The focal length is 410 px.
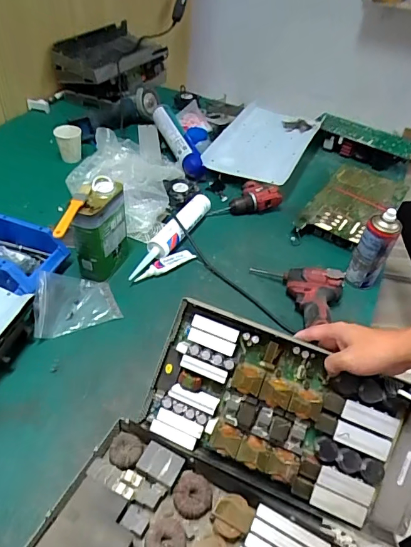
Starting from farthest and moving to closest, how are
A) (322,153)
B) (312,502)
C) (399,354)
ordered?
(322,153) > (312,502) > (399,354)

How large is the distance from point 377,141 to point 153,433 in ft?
3.594

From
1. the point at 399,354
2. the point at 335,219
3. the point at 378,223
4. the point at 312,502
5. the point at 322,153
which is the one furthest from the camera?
the point at 322,153

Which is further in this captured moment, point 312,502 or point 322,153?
point 322,153

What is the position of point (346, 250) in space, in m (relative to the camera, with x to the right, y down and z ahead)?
(0.332, -0.055, 0.966)

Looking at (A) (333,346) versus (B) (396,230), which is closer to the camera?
(A) (333,346)

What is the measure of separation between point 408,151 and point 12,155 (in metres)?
1.173

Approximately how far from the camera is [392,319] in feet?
6.445

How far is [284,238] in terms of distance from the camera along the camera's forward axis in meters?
1.028

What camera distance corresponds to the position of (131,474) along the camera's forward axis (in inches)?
21.93

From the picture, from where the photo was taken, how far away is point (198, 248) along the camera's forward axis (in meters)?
0.908

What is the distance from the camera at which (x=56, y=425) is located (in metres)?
0.638

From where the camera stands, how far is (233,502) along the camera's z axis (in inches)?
21.20

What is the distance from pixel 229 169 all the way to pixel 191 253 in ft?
1.090

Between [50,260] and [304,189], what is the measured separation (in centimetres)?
71.0

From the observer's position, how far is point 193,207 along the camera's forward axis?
100.4 centimetres

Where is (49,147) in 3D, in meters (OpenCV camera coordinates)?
(-0.459, -0.371, 1.208)

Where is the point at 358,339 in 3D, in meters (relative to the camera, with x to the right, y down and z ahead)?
(0.193, 0.083, 0.519)

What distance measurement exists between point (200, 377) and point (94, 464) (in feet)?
0.612

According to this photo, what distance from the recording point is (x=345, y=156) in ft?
4.263

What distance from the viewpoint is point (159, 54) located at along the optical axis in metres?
1.451

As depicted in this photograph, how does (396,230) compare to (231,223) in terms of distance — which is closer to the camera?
(396,230)

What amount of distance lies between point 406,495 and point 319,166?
0.901m
